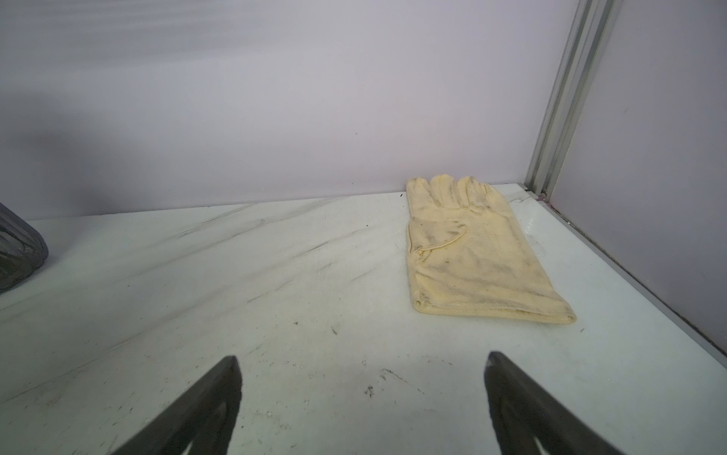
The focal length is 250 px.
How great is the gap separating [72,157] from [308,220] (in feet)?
1.282

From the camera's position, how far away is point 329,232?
336 millimetres

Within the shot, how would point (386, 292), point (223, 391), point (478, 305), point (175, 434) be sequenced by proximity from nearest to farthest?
point (175, 434) < point (223, 391) < point (478, 305) < point (386, 292)

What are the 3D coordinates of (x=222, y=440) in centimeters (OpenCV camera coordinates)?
(-4.6, 6.7, 8.5)

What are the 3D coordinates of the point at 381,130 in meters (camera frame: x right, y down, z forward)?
(0.034, -0.132, 0.395)

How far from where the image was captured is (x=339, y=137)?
398 mm

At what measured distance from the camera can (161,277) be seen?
0.953 feet

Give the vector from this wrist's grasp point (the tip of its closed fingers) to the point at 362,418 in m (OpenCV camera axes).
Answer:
(0.002, 0.072, 0.076)

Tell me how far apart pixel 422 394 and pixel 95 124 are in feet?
1.760

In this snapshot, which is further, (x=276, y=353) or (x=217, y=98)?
(x=217, y=98)

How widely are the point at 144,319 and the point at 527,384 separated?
0.312m

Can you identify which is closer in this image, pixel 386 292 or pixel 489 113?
pixel 386 292

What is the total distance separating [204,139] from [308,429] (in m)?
0.391

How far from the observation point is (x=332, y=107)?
1.231 ft

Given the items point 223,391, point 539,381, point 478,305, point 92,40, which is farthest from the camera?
point 92,40

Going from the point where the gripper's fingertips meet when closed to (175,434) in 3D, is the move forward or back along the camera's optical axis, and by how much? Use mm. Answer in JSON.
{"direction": "back", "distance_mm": 30}

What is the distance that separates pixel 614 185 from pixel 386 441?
39.2 centimetres

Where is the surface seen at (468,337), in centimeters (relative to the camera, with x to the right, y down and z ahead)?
(9.1, 8.9, 21.1)

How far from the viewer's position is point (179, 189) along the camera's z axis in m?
0.432

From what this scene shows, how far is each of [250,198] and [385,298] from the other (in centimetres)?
31.2

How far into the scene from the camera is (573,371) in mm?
186

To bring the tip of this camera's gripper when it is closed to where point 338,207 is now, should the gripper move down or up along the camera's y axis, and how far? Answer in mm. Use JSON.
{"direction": "up", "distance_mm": 71}

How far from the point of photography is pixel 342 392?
7.25 inches

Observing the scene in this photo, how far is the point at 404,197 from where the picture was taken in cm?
39.7

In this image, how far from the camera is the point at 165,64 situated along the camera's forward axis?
34.1 centimetres

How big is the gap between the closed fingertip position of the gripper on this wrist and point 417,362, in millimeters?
123
